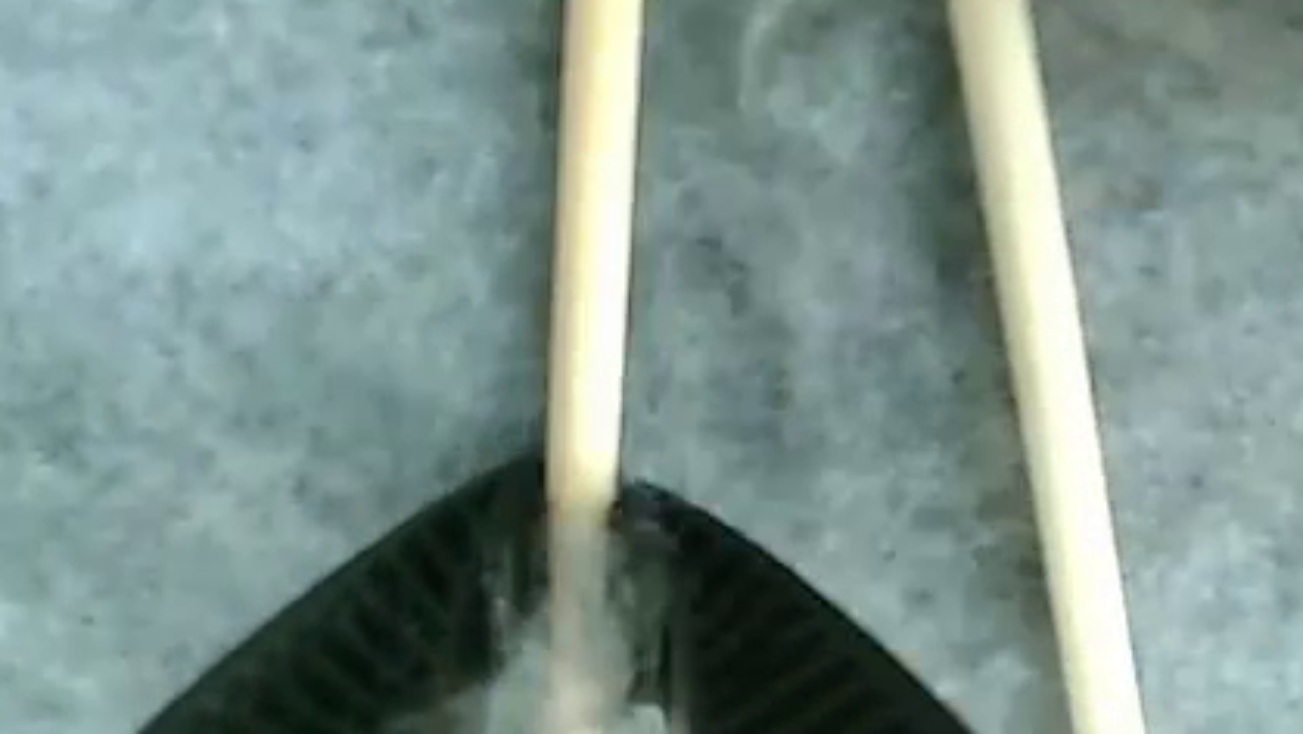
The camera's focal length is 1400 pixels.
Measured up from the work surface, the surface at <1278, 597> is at 0.0 in.
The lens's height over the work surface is 4.4 in.
